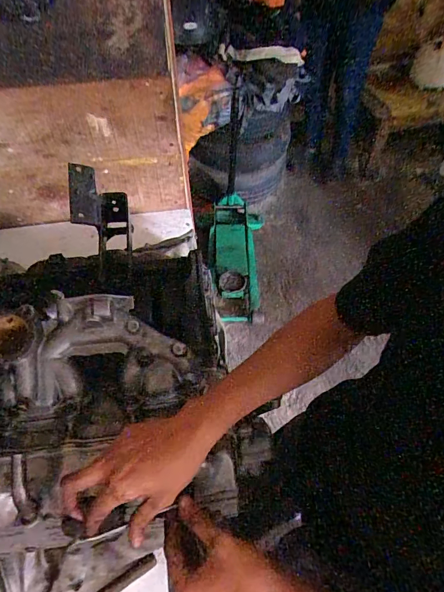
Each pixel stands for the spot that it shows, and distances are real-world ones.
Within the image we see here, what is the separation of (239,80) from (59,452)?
1.554 metres

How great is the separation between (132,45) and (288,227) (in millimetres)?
1396

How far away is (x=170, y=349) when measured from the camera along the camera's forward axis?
0.464 meters

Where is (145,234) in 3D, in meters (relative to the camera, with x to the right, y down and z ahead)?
(-0.198, -0.160, 0.982)

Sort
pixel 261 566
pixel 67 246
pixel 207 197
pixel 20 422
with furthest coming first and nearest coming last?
pixel 207 197 > pixel 67 246 > pixel 20 422 > pixel 261 566

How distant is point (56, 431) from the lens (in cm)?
44.6

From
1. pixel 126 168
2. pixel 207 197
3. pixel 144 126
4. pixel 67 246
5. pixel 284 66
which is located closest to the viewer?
pixel 144 126

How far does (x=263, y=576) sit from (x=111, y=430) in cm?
22.5

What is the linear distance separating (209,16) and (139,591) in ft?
6.099

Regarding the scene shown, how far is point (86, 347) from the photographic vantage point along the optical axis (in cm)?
46.4

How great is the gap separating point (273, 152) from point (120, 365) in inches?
68.19

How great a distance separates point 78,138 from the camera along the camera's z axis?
2.699 ft

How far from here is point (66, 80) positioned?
753mm

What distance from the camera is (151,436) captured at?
1.258ft

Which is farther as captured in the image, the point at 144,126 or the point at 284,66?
the point at 284,66

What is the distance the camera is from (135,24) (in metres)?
0.672

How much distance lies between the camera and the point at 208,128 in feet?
5.234

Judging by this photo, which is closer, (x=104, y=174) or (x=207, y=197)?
(x=104, y=174)

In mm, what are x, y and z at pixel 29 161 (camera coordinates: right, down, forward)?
(-430, -299, 848)

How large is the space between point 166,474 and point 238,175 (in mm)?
1817

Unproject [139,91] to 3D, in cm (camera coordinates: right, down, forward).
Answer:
(-16.3, -40.2, 74.8)

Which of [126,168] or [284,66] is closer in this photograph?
[126,168]

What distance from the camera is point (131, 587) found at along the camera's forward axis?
1.943 ft
